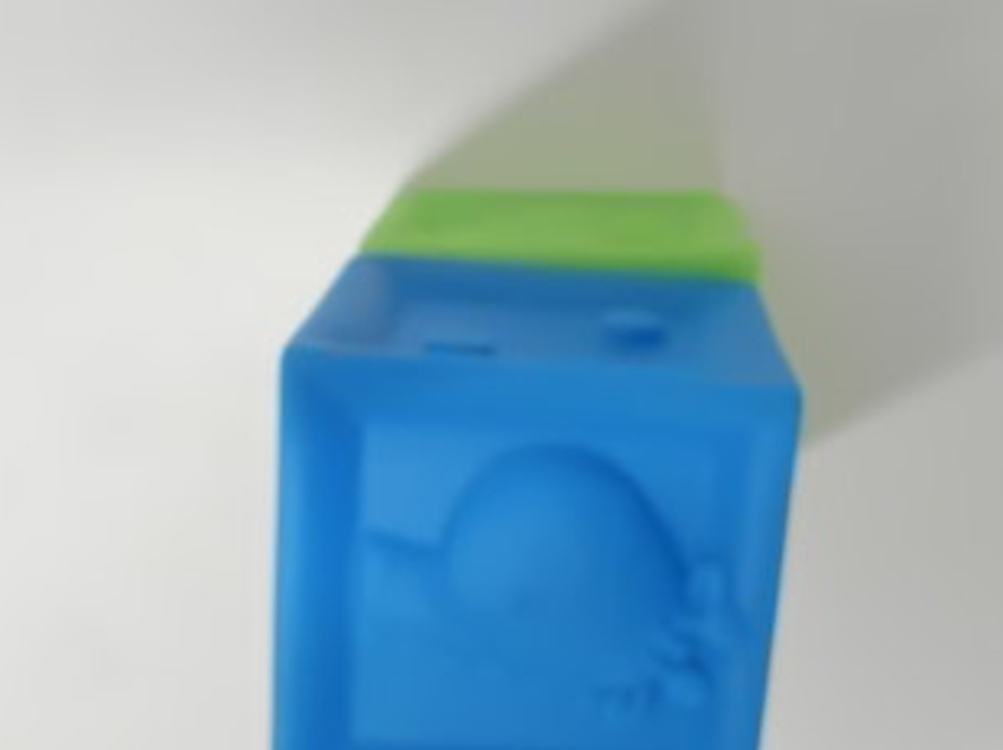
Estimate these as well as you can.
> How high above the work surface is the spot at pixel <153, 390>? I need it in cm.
0.0 cm
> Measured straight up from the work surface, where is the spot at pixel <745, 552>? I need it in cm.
10.4 cm
